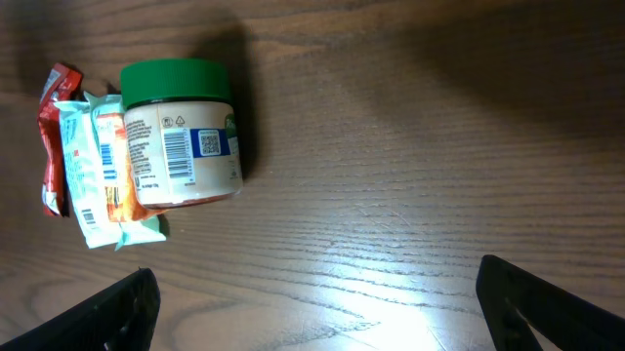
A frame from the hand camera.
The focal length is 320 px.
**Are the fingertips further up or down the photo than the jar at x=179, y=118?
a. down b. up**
a. down

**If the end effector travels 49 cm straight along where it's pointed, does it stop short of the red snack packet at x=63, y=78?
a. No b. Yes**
a. No

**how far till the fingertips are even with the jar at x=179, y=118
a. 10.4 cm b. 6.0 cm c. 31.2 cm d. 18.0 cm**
a. 10.4 cm

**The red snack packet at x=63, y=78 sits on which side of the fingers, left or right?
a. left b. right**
a. left

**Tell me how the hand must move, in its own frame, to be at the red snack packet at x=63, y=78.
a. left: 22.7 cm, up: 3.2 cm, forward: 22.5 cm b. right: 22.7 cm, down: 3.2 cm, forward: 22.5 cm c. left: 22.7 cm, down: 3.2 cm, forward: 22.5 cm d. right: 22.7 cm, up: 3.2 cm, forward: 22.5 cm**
a. left: 22.7 cm, up: 3.2 cm, forward: 22.5 cm

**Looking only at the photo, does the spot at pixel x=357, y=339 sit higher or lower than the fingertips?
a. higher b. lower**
b. lower

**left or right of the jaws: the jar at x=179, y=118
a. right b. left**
b. left

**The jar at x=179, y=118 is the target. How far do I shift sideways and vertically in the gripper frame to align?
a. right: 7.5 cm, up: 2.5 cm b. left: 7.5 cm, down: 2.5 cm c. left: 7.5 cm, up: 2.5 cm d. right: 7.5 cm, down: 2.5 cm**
c. left: 7.5 cm, up: 2.5 cm

